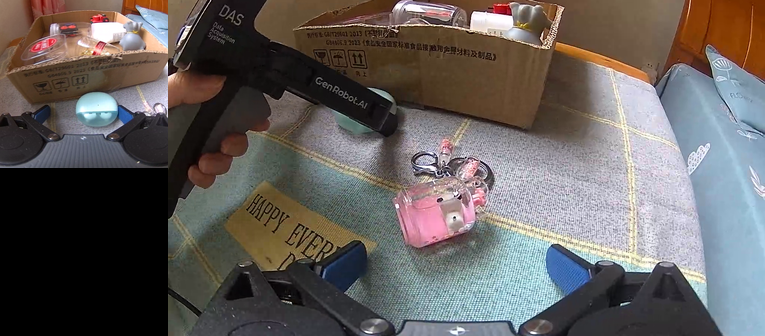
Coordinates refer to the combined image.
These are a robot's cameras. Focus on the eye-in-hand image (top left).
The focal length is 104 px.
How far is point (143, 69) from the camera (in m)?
0.141
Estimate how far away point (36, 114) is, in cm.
10.0
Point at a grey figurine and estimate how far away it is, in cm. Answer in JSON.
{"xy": [131, 36], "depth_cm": 18.4}
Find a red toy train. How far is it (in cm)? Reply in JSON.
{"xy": [98, 18], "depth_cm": 25.3}
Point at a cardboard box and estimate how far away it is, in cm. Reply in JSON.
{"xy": [70, 77], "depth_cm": 12.1}
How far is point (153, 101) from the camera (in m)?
0.158
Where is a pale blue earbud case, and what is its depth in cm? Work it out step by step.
Pixel: (96, 110)
Edges: (75, 109), (118, 109)
Apparent span = 118 - 75 = 43 px
Actual span: about 5.5 cm
Distance = focal length * actual span / apparent span = 104 * 5.5 / 43 = 13.3 cm
